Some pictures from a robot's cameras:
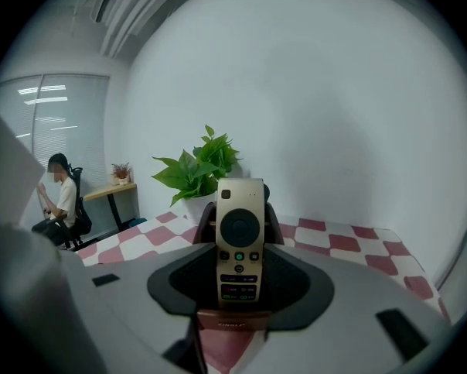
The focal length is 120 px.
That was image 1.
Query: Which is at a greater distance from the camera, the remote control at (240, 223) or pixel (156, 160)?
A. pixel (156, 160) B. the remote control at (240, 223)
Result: A. pixel (156, 160)
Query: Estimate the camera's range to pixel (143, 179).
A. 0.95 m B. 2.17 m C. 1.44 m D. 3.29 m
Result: A. 0.95 m
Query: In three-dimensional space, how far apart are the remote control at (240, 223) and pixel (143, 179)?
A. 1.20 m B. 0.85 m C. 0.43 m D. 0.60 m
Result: A. 1.20 m
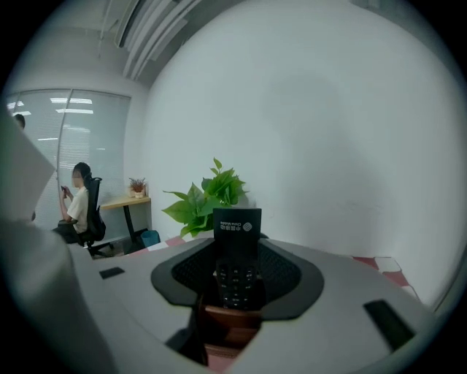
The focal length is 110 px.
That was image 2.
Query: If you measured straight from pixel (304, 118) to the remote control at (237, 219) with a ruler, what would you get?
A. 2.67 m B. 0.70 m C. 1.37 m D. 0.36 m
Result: D. 0.36 m
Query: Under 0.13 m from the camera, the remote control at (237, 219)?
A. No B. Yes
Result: B. Yes
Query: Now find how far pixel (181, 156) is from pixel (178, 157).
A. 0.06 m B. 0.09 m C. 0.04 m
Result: C. 0.04 m
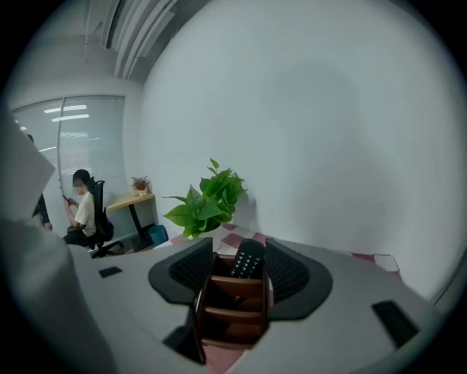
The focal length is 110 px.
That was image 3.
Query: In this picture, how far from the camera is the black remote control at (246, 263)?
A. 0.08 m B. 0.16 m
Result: B. 0.16 m
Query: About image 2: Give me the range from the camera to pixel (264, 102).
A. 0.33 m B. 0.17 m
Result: A. 0.33 m
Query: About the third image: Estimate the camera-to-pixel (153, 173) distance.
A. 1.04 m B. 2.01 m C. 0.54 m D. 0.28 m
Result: A. 1.04 m
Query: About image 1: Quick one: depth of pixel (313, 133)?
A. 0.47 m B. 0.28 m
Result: B. 0.28 m
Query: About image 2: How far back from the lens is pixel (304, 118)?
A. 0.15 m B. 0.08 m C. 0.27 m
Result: C. 0.27 m
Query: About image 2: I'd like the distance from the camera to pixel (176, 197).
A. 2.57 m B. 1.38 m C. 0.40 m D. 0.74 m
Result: D. 0.74 m
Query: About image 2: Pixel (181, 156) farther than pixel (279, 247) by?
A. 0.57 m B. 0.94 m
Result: A. 0.57 m
